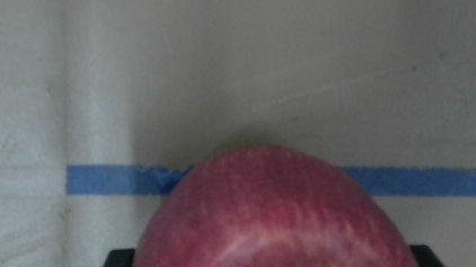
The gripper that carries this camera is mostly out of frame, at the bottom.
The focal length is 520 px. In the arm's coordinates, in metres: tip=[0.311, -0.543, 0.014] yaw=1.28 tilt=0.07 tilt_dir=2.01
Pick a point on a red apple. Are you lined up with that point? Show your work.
Red apple: at (266, 251)
Spot straight below the gripper: (266, 266)
Offset right in the image ~ -0.004 m
Offset up in the image ~ 0.018 m
Image right, in the arm's axes = (cos(yaw), sin(yaw)) = (cos(1.28), sin(1.28)) = (0.287, 0.958)
Image up, in the arm's axes = (-sin(yaw), cos(yaw)) = (-0.958, 0.287)
Move = offset right * image right + offset up * image up = -0.004 * (0.287, 0.958) + 0.018 * (-0.958, 0.287) = (-0.018, 0.001) m
New position = tip + move = (0.311, -0.543) + (-0.018, 0.001) = (0.293, -0.542) m
Distance to move = sqrt((-0.018)**2 + 0.001**2) = 0.018 m
Lined up (within 0.02 m)? 0.018 < 0.02, so yes
